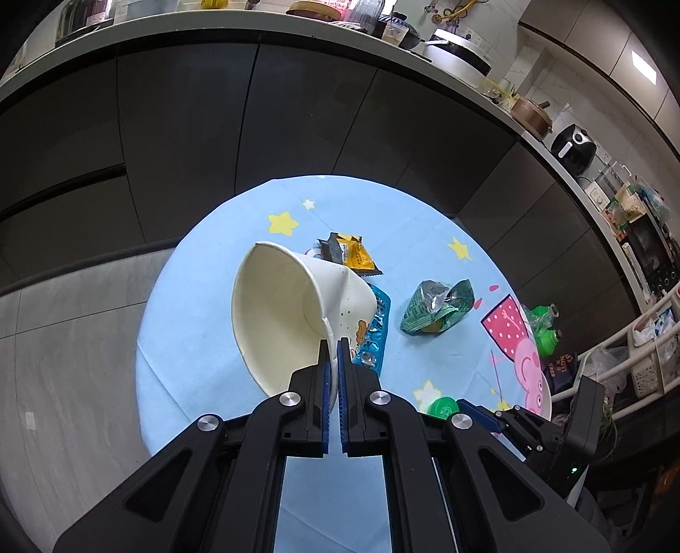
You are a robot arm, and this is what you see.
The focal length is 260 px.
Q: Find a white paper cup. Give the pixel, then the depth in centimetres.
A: (x=293, y=315), 13.9 centimetres
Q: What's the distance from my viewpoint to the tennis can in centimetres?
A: No tennis can visible
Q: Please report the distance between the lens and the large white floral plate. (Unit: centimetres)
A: Not found
